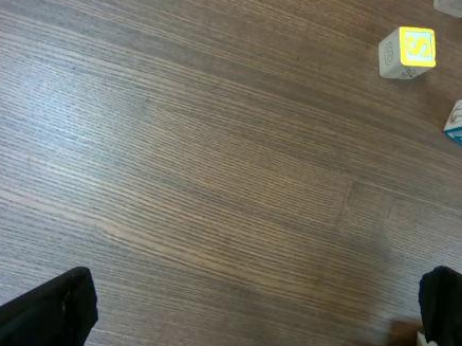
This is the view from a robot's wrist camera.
Must the yellow-faced cube at (407, 44) go left or right to be in the horizontal centre of the picture?
left

Does the yellow-faced cube at (407, 44) measure more than 2.5 cm in width? Answer yes or no.
Yes.

